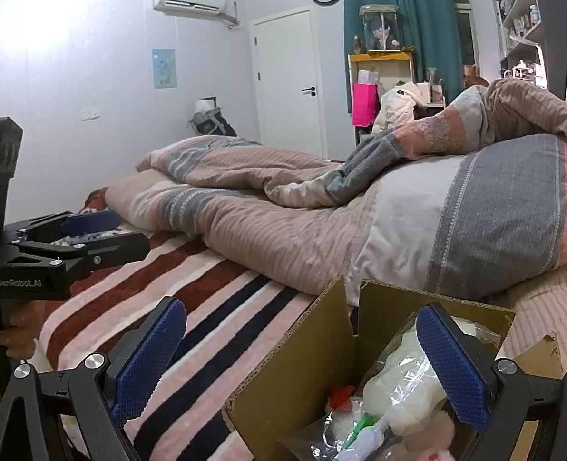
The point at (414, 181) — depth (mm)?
456 millimeters.
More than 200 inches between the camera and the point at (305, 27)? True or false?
False.
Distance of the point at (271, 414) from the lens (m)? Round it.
0.16 meters.
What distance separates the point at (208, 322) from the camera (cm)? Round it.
46 centimeters.
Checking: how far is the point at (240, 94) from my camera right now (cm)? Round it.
326 centimeters.
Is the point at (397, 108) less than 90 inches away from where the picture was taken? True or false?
True.
